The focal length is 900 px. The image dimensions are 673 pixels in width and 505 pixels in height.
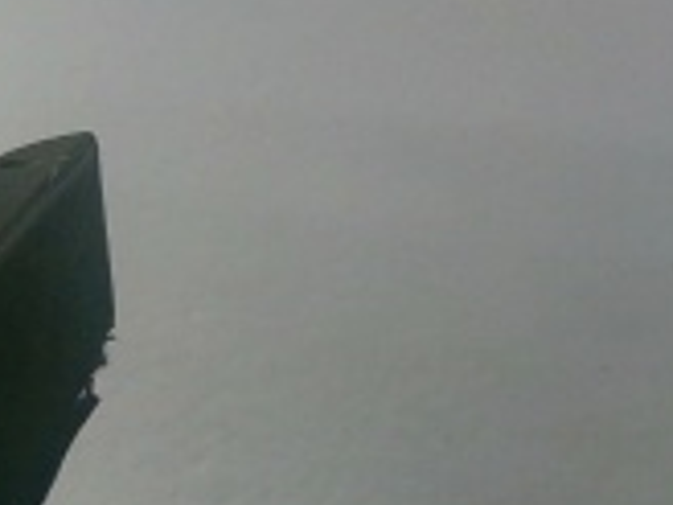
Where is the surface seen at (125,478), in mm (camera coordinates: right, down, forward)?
(-38, 40, 163)

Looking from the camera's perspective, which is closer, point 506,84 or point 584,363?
point 584,363

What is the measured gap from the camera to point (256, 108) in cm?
20.7

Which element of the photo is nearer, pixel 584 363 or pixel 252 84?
pixel 584 363

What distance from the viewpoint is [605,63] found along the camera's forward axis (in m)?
0.208

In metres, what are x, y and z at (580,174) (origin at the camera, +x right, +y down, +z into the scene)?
(0.053, -0.017, 0.191)

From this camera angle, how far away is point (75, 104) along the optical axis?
21.2cm

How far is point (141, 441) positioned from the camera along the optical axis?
0.166m

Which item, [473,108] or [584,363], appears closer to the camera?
[584,363]

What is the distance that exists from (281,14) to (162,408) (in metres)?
0.107

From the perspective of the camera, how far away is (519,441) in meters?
0.161

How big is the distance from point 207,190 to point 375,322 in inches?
1.94

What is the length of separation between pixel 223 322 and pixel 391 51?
0.266ft

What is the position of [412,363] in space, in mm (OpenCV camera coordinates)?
(14, 21, 171)

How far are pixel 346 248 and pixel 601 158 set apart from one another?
0.196 ft

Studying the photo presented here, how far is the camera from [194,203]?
194 mm

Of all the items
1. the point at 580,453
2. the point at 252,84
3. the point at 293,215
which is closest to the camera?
the point at 580,453

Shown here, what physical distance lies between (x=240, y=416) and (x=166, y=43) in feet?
0.332

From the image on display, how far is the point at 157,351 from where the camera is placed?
17.6 centimetres

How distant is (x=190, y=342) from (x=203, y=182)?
0.039m

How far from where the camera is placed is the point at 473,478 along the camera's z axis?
0.518 ft

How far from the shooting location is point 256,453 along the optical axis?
163 mm

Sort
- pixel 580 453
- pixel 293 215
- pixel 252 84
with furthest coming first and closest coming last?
pixel 252 84
pixel 293 215
pixel 580 453
